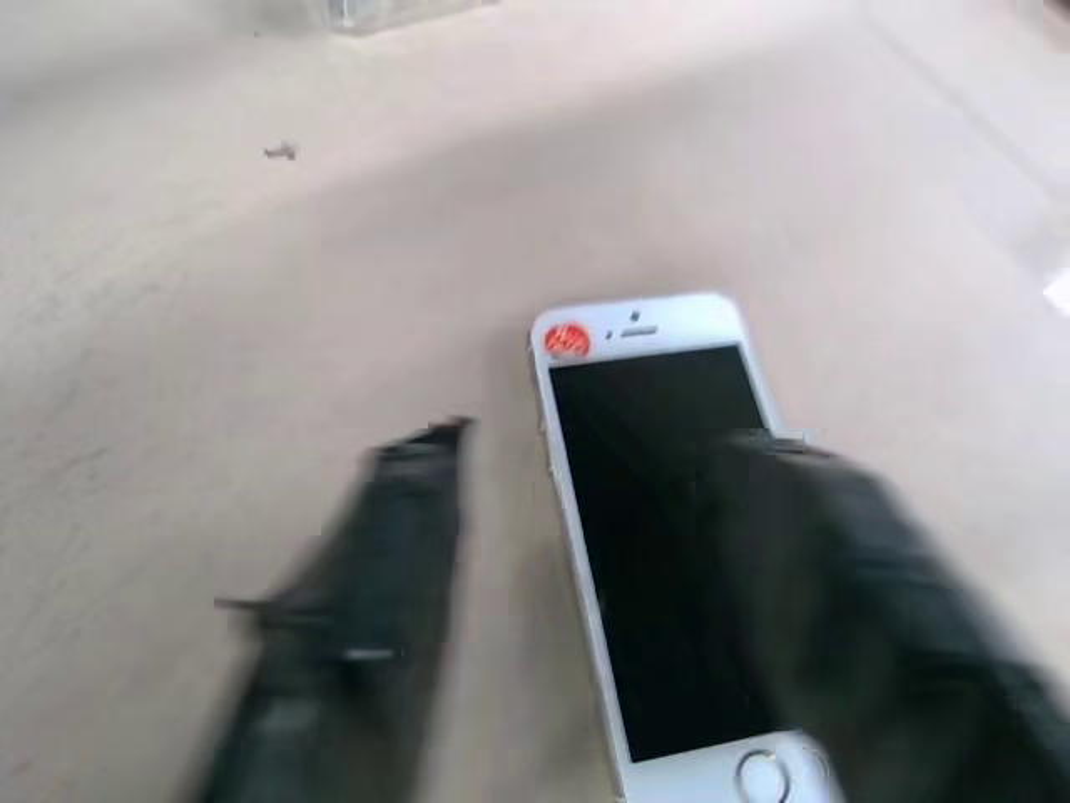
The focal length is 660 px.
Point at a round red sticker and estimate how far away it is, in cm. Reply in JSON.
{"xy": [565, 342], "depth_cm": 16.8}
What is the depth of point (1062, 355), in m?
0.195
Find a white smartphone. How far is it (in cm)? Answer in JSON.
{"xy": [641, 375], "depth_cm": 16.6}
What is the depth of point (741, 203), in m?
0.206
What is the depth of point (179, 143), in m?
0.194
